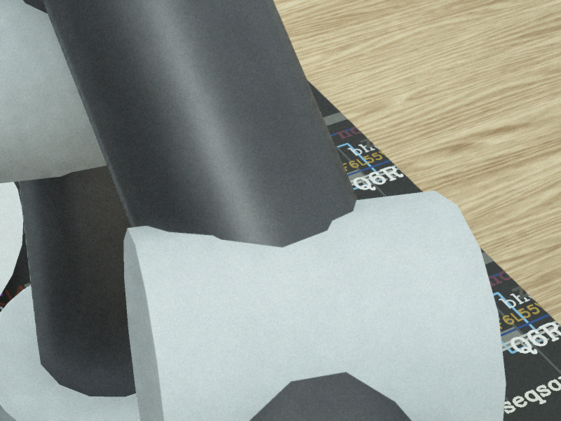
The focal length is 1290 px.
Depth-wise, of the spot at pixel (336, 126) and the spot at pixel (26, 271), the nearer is the spot at pixel (26, 271).
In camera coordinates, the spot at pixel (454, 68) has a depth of 2457 mm.
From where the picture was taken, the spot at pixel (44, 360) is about 595 mm away.
